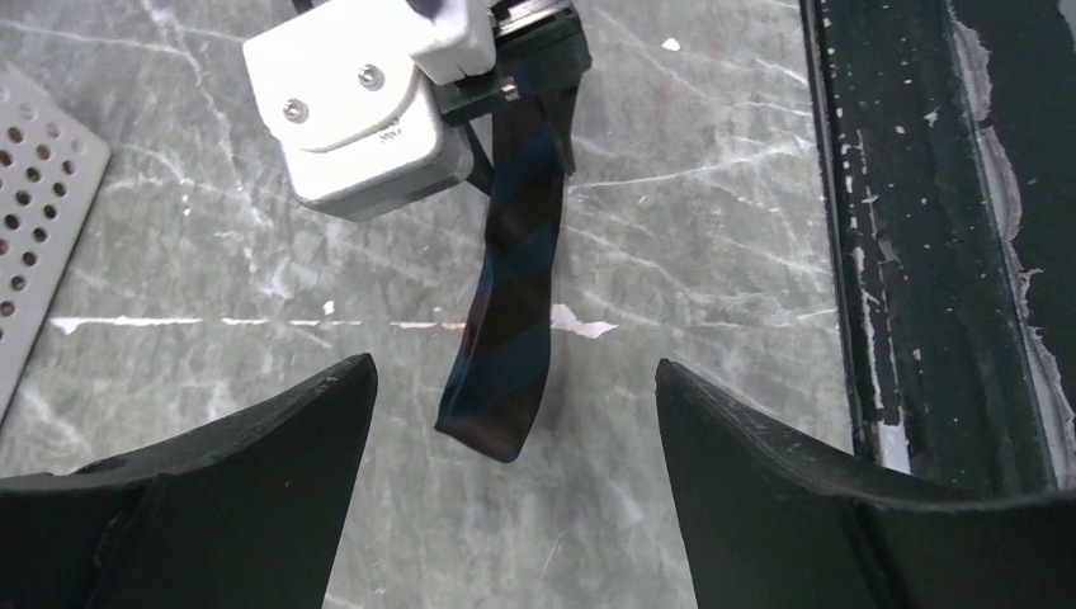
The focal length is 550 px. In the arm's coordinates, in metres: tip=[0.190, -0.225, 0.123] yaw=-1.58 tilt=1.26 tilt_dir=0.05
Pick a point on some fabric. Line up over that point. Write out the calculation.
Fabric: pixel (495, 387)
Where the gripper would land: (566, 432)
Offset right in the image ≈ -0.023 m
Offset up in the image ≈ 0.012 m
Image right, in the arm's axes = (cos(yaw), sin(yaw)) = (cos(-1.58), sin(-1.58)) = (-0.009, -1.000)
Image up, in the arm's axes = (-sin(yaw), cos(yaw)) = (1.000, -0.009)
Move = offset right × image right + offset up × image up = -0.023 × (-0.009, -1.000) + 0.012 × (1.000, -0.009) = (0.012, 0.023) m
Goal = tip + move = (0.190, -0.225) + (0.012, 0.023) = (0.202, -0.202) m
Distance to move = √(0.012² + 0.023²) = 0.026 m
Lined up before the move (within 0.02 m)? 0.026 ≥ 0.02, so no
